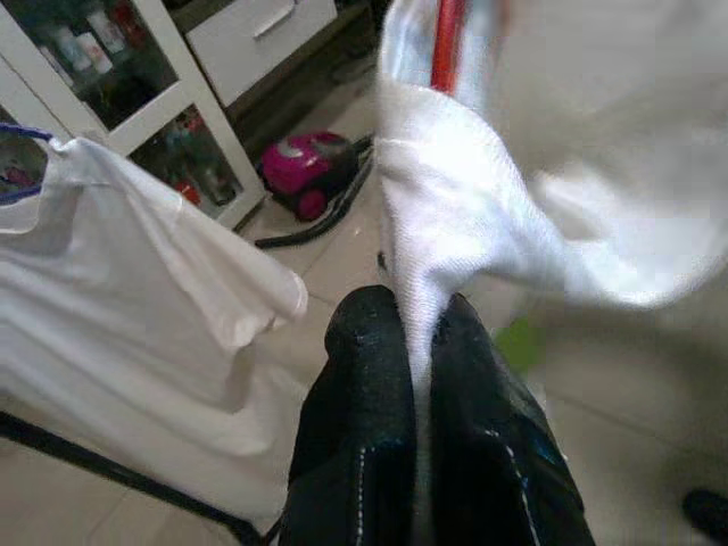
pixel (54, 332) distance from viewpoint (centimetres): 48.7
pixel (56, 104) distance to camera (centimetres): 92.9
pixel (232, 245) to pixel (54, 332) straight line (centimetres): 21.7
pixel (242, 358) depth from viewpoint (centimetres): 58.4
